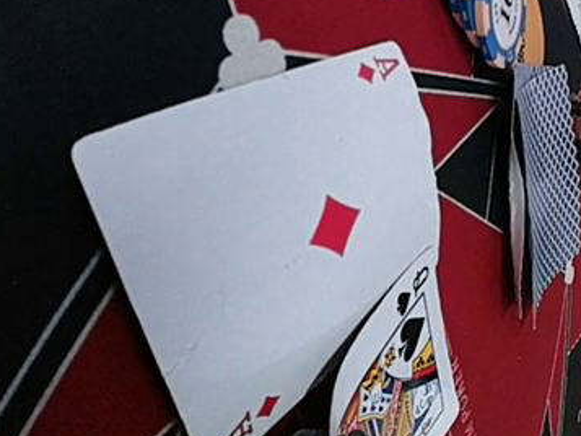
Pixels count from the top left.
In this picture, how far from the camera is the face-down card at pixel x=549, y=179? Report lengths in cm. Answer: The face-down card at pixel x=549, y=179 is at a depth of 18.0 centimeters.
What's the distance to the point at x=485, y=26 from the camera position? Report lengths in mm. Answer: The z-distance from the camera to the point at x=485, y=26 is 140 millimeters.
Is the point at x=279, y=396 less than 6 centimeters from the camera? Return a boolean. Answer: False
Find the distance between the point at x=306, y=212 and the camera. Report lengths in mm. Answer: In camera coordinates, the point at x=306, y=212 has a depth of 101 millimeters.
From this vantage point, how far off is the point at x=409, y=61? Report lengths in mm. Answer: The point at x=409, y=61 sits 131 millimeters from the camera.
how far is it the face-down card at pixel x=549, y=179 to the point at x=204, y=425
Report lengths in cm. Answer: The 3D distance between the face-down card at pixel x=549, y=179 and the point at x=204, y=425 comes to 14.7 centimeters.
